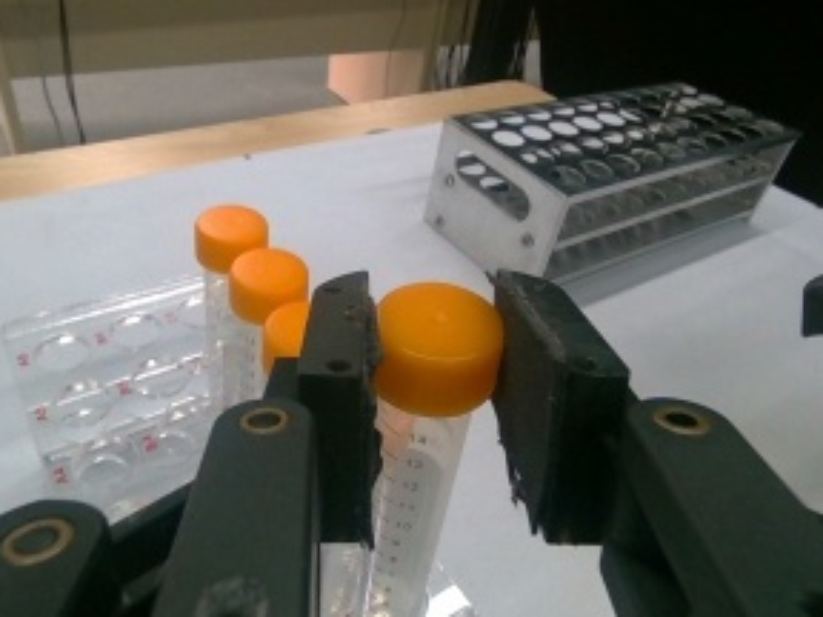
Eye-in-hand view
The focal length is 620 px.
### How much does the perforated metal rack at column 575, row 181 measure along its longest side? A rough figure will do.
26 centimeters

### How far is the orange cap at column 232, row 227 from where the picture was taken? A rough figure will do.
17 centimeters

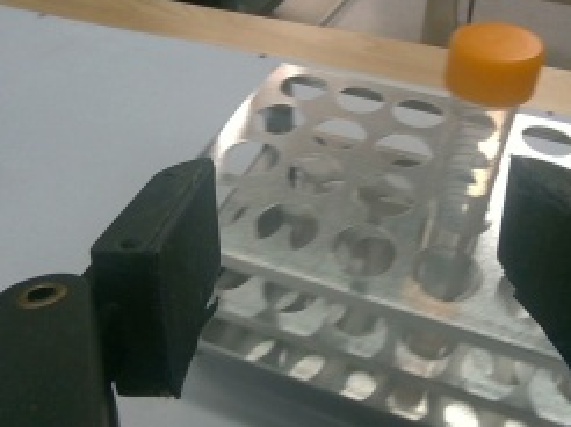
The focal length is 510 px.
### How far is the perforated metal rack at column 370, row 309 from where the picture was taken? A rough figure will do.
12 centimeters

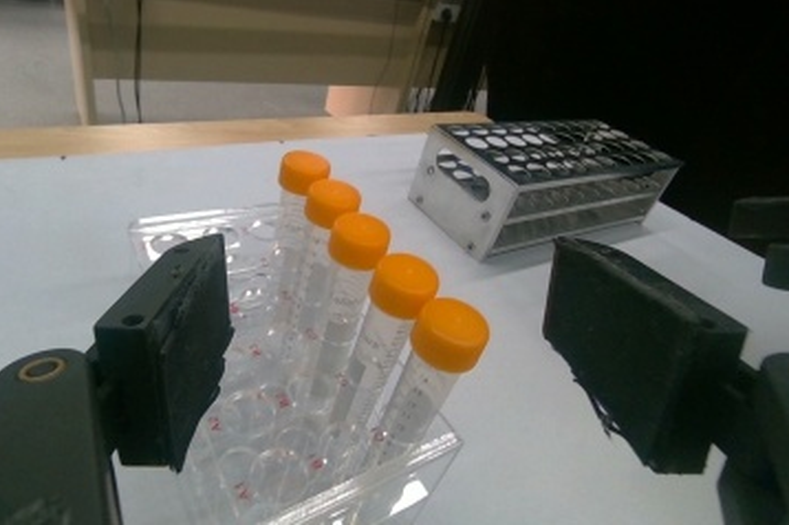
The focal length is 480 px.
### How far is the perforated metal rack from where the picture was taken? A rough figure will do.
34 centimeters

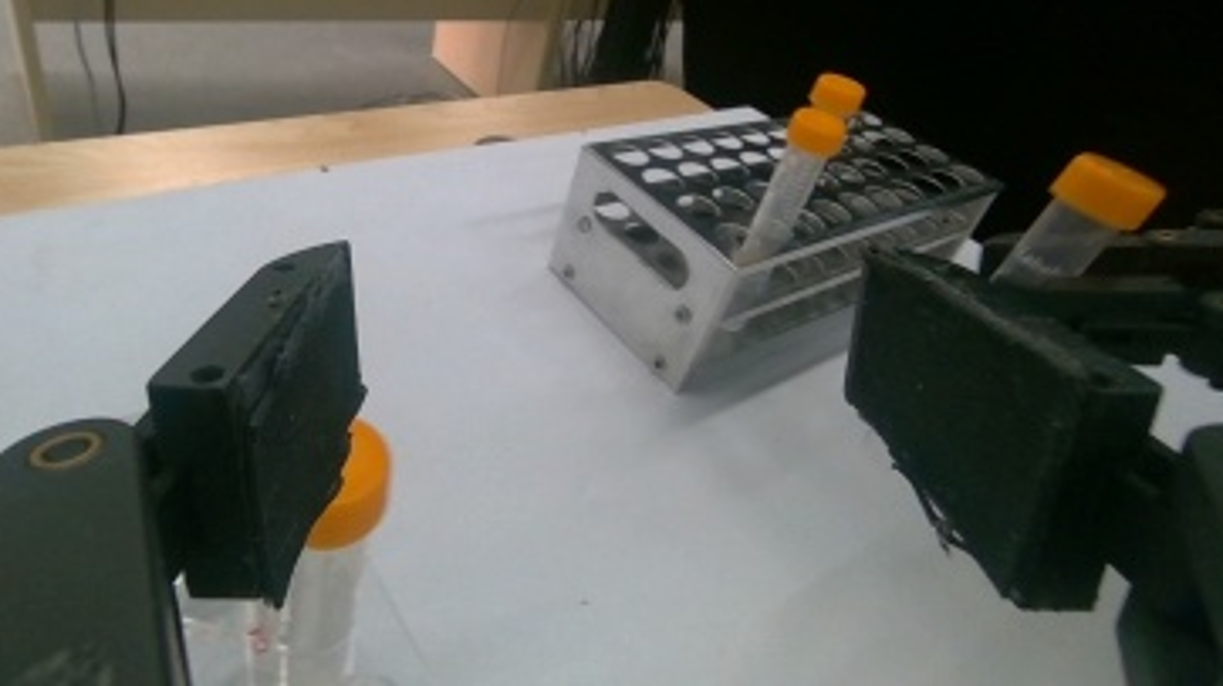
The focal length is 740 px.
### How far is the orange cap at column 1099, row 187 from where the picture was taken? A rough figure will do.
18 centimeters

